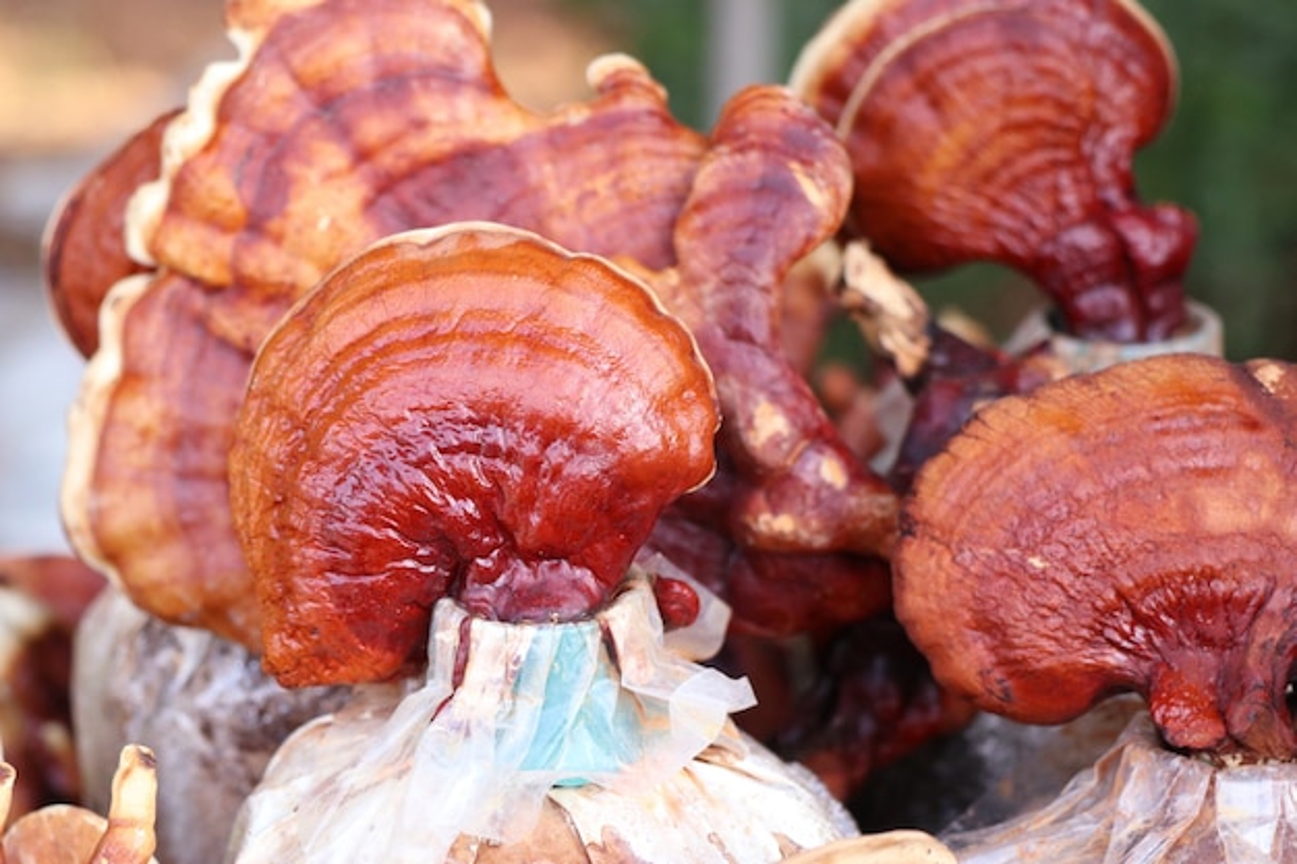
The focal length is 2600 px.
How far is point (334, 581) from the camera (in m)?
0.632
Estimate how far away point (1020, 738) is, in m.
0.768
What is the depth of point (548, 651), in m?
0.632
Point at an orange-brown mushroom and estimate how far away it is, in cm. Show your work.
Position in the image: (458, 444)
Endpoints: (255, 572), (666, 315)
Size in the image = sqrt((666 - 255)^2 + (572 - 315)^2) = 485 px
Physical size ≈ 11.5 cm
Depth = focal length * physical size / size in the image = 2600 * 11.5 / 485 = 61.6 cm
